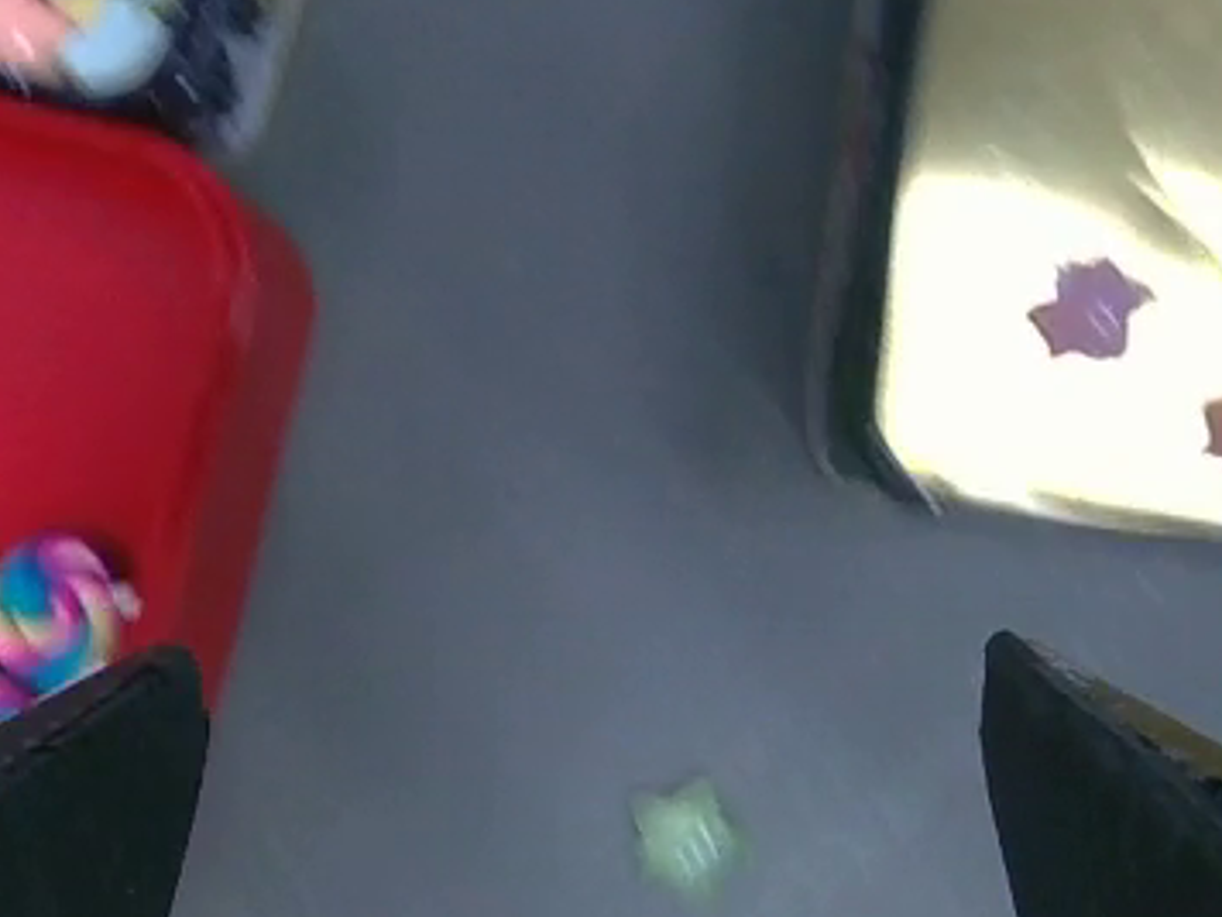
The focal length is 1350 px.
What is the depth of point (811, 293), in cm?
25.0
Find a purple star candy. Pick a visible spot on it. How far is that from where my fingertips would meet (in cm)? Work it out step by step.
Where the fingertips would meet: at (585, 677), depth ≈ 14.9 cm
Purple star candy: at (1089, 314), depth ≈ 24.5 cm
Ahead = object depth - fingertip depth = 24.5 - 14.9 = 9.6 cm
Right of the fingertips ≈ 9.3 cm
Down from the fingertips ≈ -5.4 cm
Total distance = sqrt(ahead^2 + right^2 + down^2) = sqrt(9.6^2 + 9.3^2 + (-5.4)^2) = 14.4 cm
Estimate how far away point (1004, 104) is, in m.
0.244
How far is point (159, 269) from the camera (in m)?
0.246
